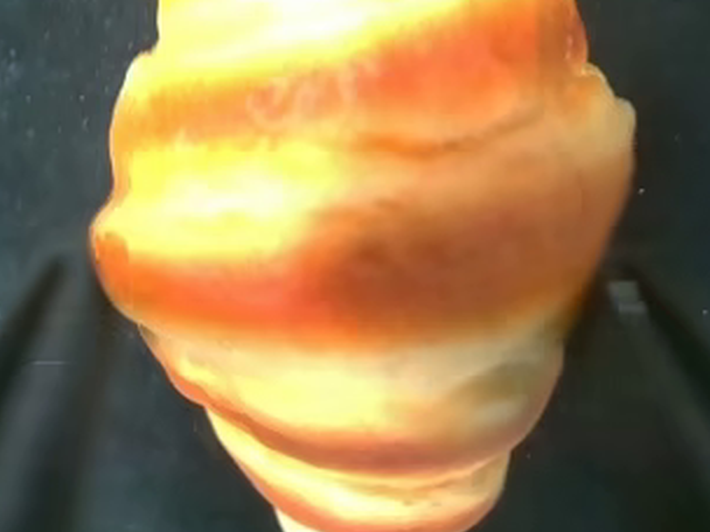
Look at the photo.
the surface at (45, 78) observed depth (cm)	12
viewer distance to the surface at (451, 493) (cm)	12
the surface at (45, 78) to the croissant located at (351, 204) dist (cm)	6
